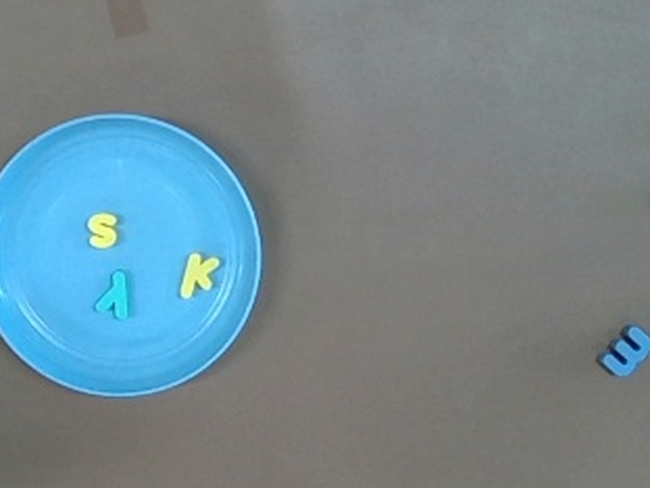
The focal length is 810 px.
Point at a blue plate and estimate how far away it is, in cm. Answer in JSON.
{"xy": [94, 315], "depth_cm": 58.4}
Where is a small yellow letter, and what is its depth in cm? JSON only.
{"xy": [101, 224], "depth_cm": 57.3}
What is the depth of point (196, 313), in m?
0.583
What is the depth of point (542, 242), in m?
0.589
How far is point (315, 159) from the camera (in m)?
0.578
